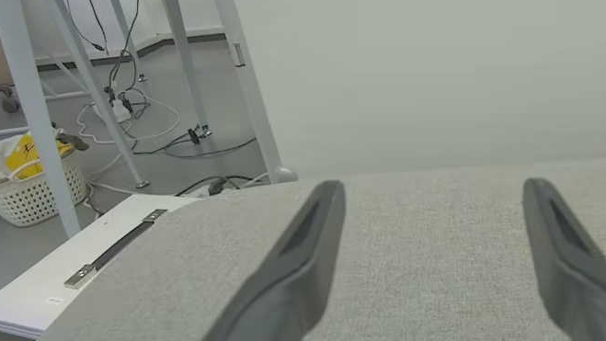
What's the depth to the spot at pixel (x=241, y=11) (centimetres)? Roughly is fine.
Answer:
67 cm or so.
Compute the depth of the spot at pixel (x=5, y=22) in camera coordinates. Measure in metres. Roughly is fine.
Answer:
Close to 0.97 m.
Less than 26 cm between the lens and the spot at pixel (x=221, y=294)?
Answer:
No
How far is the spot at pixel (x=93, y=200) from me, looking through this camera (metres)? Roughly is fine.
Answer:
About 1.44 m.
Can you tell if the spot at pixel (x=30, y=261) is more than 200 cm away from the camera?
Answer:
No
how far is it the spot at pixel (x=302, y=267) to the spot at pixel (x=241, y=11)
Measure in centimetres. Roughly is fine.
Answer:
Looks like 65 cm.
